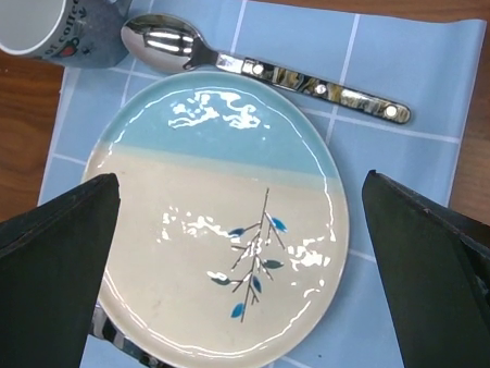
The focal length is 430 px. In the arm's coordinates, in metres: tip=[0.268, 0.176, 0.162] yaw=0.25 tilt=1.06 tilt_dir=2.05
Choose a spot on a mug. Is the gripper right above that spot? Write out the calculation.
Mug: at (30, 9)
Going straight down, the gripper lands at: (320, 186)
Gap right in the picture ≈ -0.188 m
Gap up in the picture ≈ 0.122 m
Picture right, in the arm's axes = (cos(yaw), sin(yaw)) = (cos(0.25), sin(0.25)) = (0.969, 0.247)
Picture up, in the arm's axes = (-sin(yaw), cos(yaw)) = (-0.247, 0.969)
Move = gap right * picture right + gap up * picture up = -0.188 * (0.969, 0.247) + 0.122 * (-0.247, 0.969) = (-0.212, 0.072) m
Goal = tip + move = (0.268, 0.176) + (-0.212, 0.072) = (0.056, 0.248) m
Distance to move = sqrt((-0.212)^2 + 0.072^2) = 0.224 m
Lined up (within 0.02 m)? 0.224 >= 0.02, so no
